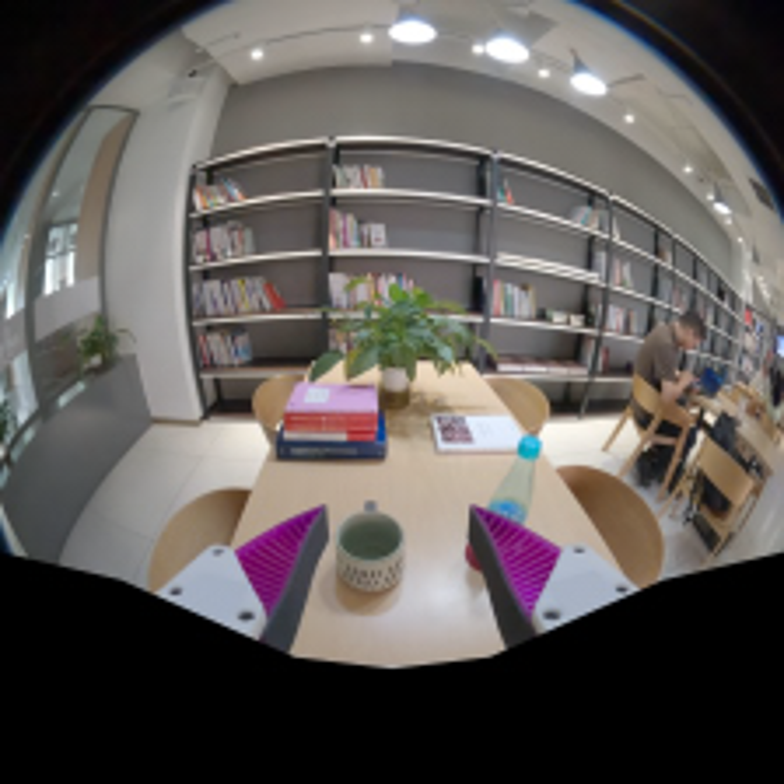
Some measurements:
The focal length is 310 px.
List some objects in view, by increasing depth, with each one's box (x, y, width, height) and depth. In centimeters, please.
clear plastic bottle: [490, 434, 52, 91], 36.9 cm
ceramic mug: [336, 500, 70, 92], 45.1 cm
wooden chair: [147, 490, 101, 102], 54.7 cm
pink book: [284, 382, 94, 48], 65.6 cm
blue book: [276, 413, 112, 45], 65.7 cm
white book: [430, 413, 92, 39], 77.1 cm
green potted plant: [308, 284, 189, 126], 77.3 cm
wooden chair: [252, 374, 52, 70], 101.7 cm
wooden chair: [486, 378, 64, 56], 113.4 cm
wooden chair: [602, 374, 94, 126], 129.2 cm

